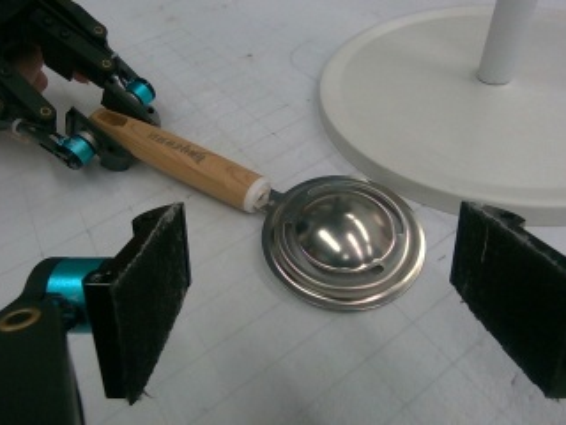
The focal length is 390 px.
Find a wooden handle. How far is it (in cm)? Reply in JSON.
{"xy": [202, 169], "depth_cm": 19.7}
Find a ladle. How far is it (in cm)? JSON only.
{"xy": [342, 229], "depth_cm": 17.3}
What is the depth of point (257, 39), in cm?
32.5
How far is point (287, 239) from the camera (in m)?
0.174
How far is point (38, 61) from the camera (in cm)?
23.2
